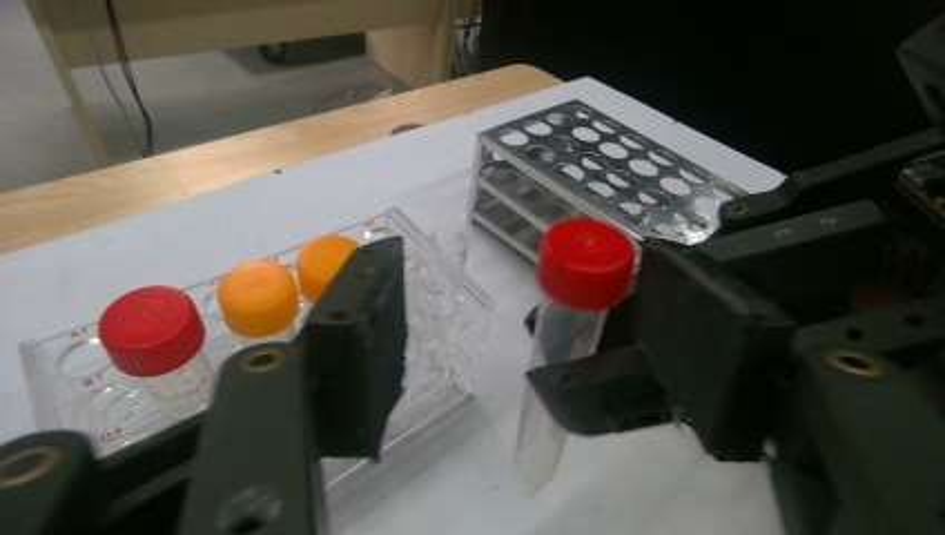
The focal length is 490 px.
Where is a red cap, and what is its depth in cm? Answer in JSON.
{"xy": [152, 333], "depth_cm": 11.4}
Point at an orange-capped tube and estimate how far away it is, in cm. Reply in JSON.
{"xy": [326, 250], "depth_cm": 14.7}
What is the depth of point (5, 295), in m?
0.267
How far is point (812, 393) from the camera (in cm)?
6.0
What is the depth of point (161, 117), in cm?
169.3
